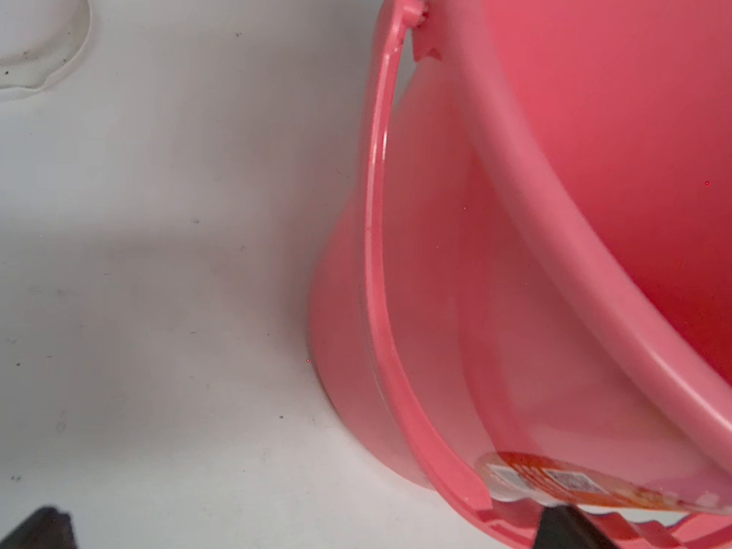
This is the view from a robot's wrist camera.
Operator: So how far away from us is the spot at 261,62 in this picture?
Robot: About 327 millimetres from the camera.
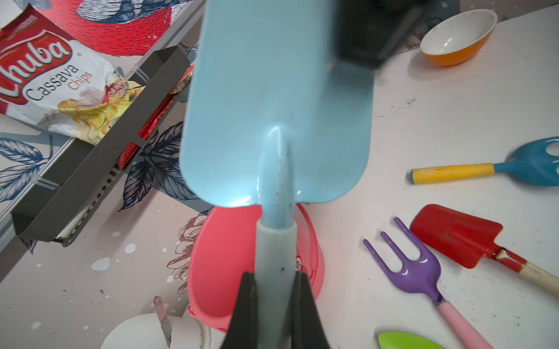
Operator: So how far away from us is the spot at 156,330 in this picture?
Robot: About 434 millimetres from the camera.
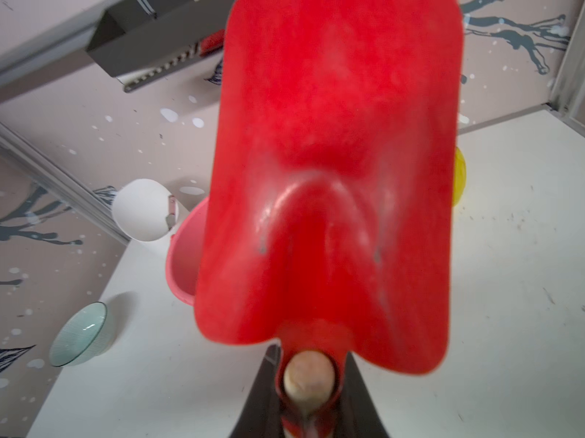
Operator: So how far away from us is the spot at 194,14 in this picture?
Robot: About 313 millimetres from the camera.
